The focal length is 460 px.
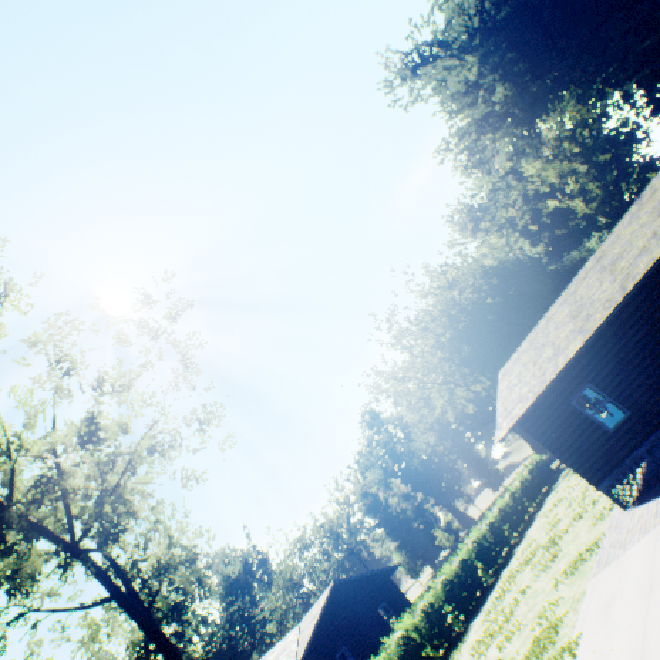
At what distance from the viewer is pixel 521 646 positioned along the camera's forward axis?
15.8 m

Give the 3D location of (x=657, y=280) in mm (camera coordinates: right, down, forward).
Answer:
(10923, -1742, 16022)

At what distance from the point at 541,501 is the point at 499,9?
40.1 metres

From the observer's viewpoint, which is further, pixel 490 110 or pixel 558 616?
pixel 490 110

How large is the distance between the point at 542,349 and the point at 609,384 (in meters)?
3.22

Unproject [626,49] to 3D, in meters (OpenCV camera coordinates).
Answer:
(24.76, -23.78, 38.66)

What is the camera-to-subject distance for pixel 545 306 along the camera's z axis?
1766 inches

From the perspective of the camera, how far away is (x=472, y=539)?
1315 inches

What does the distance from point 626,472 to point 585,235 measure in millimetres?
41549

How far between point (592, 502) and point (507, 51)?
32469 millimetres

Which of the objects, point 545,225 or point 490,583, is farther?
point 545,225

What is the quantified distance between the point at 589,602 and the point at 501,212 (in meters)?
52.7

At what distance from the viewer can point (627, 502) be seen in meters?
18.1

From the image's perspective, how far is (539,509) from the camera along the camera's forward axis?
36.5m

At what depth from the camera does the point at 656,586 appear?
11105 millimetres

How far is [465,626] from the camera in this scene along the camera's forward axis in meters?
26.0

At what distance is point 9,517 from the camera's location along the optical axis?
16.9 metres

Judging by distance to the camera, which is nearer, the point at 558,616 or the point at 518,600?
the point at 558,616

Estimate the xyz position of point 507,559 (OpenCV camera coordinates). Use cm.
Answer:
(1136, 1475, 3153)

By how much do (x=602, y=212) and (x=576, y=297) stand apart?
43642 mm

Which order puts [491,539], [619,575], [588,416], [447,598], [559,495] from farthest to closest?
[491,539]
[559,495]
[447,598]
[588,416]
[619,575]

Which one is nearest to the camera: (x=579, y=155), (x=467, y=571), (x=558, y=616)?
(x=558, y=616)

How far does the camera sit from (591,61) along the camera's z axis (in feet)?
110
